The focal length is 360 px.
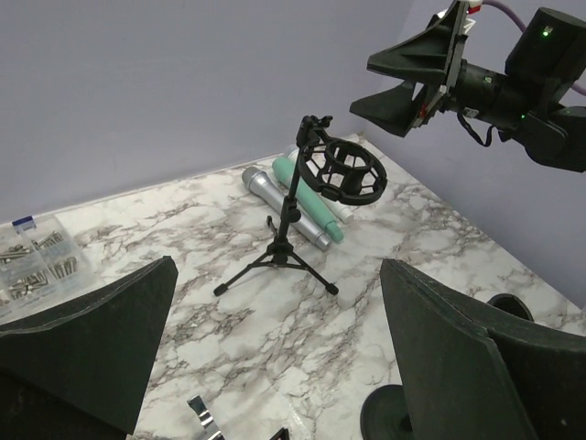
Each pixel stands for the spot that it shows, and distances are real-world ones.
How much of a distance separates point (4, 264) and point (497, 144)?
0.91 meters

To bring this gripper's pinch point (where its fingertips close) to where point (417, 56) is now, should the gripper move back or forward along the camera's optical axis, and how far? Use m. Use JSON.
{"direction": "forward", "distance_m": 0.233}

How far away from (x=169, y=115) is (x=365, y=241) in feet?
1.42

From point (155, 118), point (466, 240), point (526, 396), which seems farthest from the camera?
point (466, 240)

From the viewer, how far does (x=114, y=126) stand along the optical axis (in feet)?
1.92

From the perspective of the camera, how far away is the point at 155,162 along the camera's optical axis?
0.68 m

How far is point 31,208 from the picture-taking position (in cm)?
59.0

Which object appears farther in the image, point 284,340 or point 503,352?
point 284,340

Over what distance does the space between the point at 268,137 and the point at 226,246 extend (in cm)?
30.7

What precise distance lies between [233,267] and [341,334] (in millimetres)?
207

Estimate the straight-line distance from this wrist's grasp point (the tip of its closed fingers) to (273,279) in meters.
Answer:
0.46

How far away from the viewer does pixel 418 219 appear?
2.592 feet

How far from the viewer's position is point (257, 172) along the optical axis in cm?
72.5

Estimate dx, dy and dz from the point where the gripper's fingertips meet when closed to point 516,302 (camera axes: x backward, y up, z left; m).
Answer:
(-0.191, -0.056, -0.219)

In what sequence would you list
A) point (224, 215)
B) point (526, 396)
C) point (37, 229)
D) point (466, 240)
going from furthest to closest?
point (466, 240) → point (224, 215) → point (37, 229) → point (526, 396)

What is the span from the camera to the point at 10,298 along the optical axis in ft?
1.58

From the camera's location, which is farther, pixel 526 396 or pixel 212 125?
pixel 212 125

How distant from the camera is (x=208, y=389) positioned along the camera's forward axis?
1.500 feet

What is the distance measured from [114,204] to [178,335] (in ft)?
0.96

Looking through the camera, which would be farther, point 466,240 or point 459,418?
point 466,240

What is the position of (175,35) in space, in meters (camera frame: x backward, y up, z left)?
(-0.547, 0.291, 0.185)

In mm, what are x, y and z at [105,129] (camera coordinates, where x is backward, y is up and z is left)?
(-579, 154, 309)

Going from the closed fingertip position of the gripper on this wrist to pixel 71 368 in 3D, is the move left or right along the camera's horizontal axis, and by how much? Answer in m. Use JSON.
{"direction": "left", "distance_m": 0.045}

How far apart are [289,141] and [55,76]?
49.7 cm

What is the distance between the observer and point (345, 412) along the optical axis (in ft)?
1.54

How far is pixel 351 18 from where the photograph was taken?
0.73 meters

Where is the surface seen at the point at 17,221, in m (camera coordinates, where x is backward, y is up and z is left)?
(-0.529, 0.005, 0.414)
